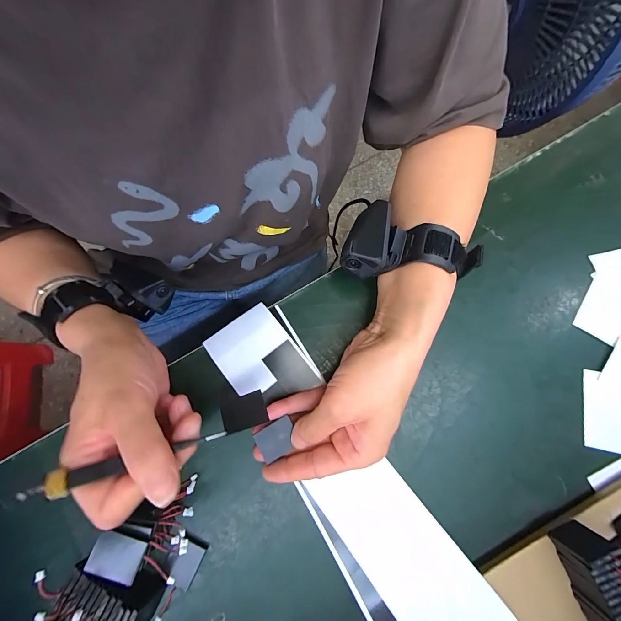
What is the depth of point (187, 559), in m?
0.223
